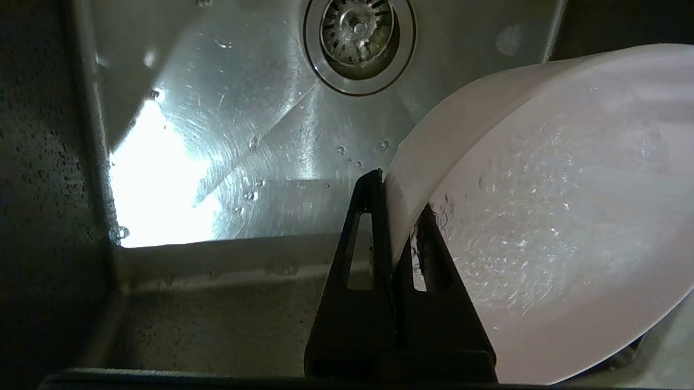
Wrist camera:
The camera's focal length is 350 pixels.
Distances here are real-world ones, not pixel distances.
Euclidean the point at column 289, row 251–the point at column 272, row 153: 11.7cm.
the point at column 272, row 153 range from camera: 36.6cm.
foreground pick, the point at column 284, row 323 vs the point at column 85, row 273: The point at column 85, row 273.
